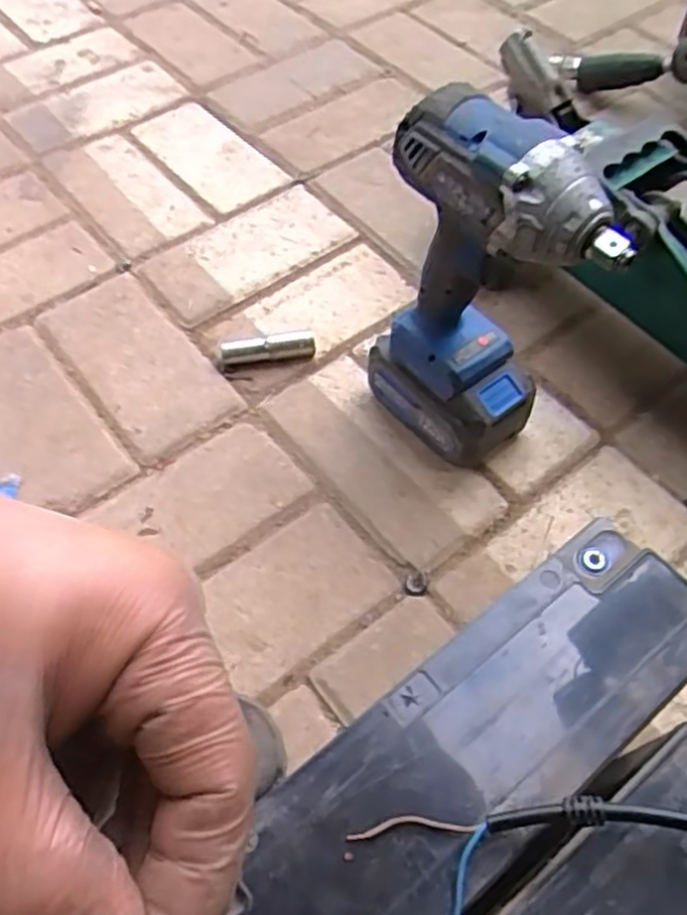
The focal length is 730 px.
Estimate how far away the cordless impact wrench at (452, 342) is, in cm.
47.0
